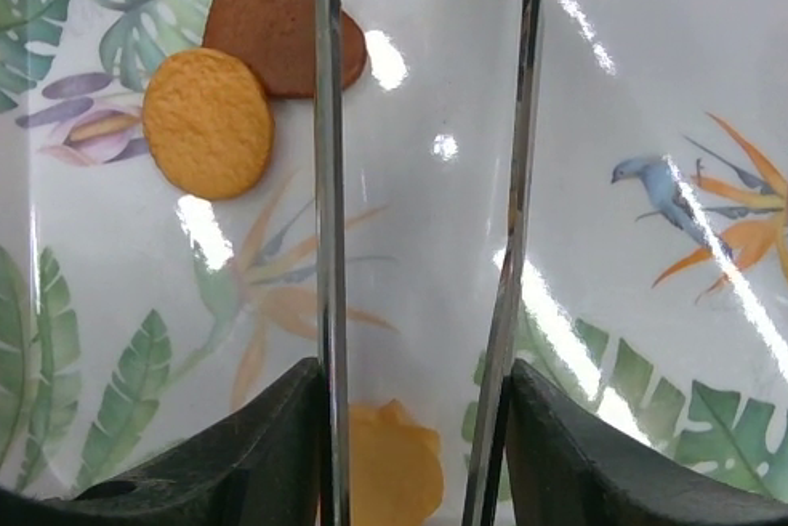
If the items were listed from top to bottom as they appear in the image, would the brown heart biscuit at (260, 21) come after the orange round biscuit at (207, 117)?

No.

Would packing the orange round biscuit at (207, 117) away shrink the tally of items right of the gripper in the camera's view?

No.

From the camera's view, which way should the gripper move to get away from the orange round biscuit at (207, 117): left or right?

Right.

